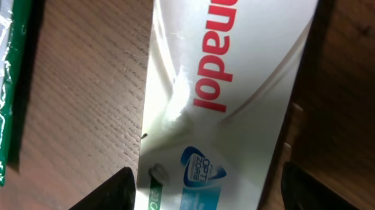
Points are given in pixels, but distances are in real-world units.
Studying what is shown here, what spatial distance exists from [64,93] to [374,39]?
0.144 m

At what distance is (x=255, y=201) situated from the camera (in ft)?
0.302

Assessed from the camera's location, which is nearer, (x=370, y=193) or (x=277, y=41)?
(x=277, y=41)

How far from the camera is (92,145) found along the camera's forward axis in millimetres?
136

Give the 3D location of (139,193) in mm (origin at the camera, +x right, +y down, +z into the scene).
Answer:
(-20, 37, 101)

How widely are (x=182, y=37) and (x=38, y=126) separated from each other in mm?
116

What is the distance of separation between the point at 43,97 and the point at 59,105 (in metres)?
0.012

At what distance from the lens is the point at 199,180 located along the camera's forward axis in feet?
0.301

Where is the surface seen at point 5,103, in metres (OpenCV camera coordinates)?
(-0.098, -0.001, 0.133)

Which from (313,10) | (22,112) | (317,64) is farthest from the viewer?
(22,112)

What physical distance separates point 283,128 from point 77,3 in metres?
0.112

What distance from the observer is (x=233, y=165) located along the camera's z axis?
88 mm

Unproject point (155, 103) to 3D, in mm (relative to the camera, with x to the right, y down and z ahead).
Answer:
(-11, -1, 88)

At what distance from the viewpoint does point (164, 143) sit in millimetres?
90

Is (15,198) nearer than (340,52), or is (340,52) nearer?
(340,52)

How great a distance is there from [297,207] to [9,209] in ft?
0.641

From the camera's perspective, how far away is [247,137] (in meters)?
0.083

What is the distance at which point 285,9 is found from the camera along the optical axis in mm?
67

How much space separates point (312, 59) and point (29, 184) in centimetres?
18.4

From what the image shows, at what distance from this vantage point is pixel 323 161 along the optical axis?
0.096 m

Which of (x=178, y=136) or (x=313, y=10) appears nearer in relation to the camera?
(x=313, y=10)

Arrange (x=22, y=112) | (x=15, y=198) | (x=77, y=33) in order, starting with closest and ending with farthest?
1. (x=77, y=33)
2. (x=22, y=112)
3. (x=15, y=198)

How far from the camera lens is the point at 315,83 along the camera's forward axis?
8.9cm
